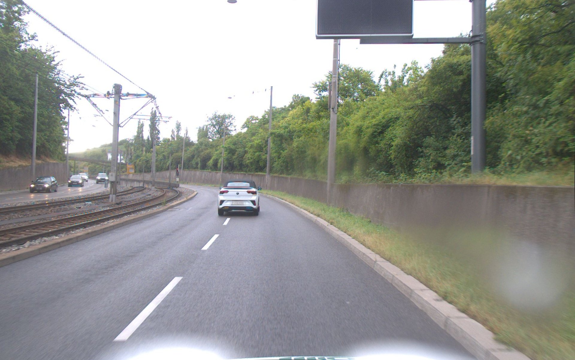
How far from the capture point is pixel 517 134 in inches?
371

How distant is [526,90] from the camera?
9.67 metres

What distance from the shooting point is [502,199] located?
7.32 metres

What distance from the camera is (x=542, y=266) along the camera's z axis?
6066 mm

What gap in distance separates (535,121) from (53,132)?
63483 mm

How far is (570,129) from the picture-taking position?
325 inches

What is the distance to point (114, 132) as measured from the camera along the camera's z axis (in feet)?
98.9

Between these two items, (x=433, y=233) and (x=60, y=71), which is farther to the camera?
(x=60, y=71)

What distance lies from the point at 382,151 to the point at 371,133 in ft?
3.84

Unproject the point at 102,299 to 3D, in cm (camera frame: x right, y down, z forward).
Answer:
(-244, 150, 623)

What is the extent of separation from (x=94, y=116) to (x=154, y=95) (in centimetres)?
387

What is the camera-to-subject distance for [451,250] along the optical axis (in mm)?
8594

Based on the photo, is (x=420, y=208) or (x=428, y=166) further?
(x=428, y=166)

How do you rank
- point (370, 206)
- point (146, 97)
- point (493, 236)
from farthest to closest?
point (146, 97) → point (370, 206) → point (493, 236)

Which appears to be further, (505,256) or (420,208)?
(420,208)

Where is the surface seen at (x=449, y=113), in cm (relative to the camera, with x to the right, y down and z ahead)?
(518, -199, 1590)

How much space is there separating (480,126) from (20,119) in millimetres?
52068

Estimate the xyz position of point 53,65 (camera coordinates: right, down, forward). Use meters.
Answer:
(-28.84, -12.81, 58.42)

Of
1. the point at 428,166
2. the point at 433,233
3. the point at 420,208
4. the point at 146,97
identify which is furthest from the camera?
the point at 146,97

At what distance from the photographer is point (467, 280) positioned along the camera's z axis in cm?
593

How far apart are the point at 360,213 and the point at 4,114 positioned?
142 ft

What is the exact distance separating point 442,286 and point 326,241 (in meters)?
5.95

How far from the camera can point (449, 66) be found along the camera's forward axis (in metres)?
14.1
